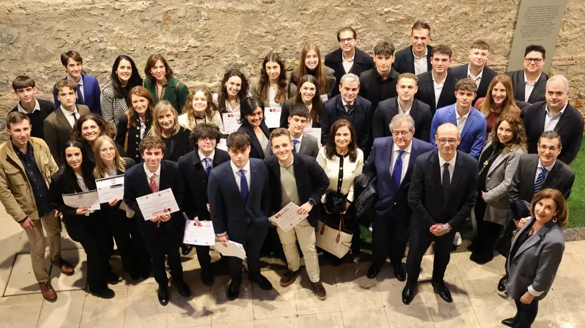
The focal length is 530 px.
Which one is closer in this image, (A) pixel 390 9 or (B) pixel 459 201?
(B) pixel 459 201

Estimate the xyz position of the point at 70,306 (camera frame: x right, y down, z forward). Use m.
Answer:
(-2.20, 1.41, 5.25)

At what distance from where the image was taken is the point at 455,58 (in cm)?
709

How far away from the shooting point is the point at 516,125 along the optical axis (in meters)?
4.90

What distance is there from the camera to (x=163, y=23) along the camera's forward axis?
650 cm

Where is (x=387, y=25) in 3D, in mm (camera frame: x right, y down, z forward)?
(1228, -1793, 6820)

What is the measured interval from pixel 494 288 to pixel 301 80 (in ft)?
9.51

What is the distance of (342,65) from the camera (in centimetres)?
631

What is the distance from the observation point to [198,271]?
5.64 m

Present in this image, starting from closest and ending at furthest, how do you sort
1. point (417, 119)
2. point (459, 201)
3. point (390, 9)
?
1. point (459, 201)
2. point (417, 119)
3. point (390, 9)

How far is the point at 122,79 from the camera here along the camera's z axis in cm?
588

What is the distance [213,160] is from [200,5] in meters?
2.48

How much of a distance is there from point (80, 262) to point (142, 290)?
3.04 ft

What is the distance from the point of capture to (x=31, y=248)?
5.12 metres

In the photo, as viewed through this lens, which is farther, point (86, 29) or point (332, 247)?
point (86, 29)

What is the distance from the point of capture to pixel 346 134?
476 centimetres

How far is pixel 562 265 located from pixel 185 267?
13.1 ft

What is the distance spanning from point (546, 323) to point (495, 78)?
2412mm

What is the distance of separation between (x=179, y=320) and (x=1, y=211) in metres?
3.17

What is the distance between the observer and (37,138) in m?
5.06

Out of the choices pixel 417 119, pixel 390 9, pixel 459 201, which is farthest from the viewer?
pixel 390 9

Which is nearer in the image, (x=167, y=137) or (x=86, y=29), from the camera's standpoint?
(x=167, y=137)

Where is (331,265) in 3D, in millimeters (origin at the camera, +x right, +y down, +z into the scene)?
(417, 1088, 5661)
